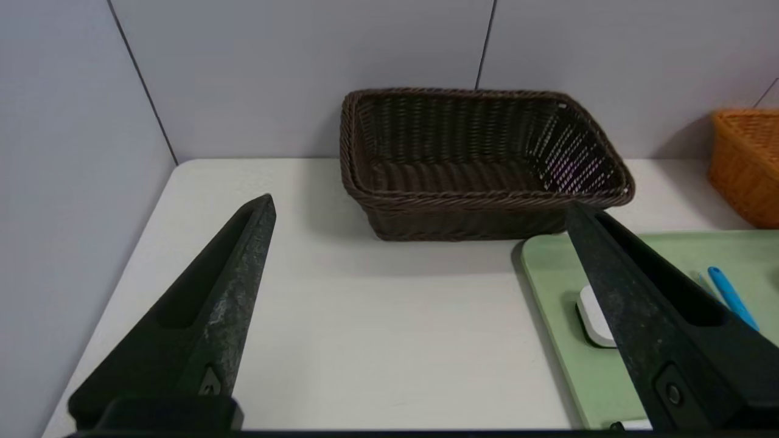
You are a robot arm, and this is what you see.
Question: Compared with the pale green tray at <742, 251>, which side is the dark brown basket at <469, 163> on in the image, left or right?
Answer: left

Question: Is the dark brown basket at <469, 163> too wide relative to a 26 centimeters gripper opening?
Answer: no

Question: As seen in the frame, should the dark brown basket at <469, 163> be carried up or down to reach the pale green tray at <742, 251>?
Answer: down

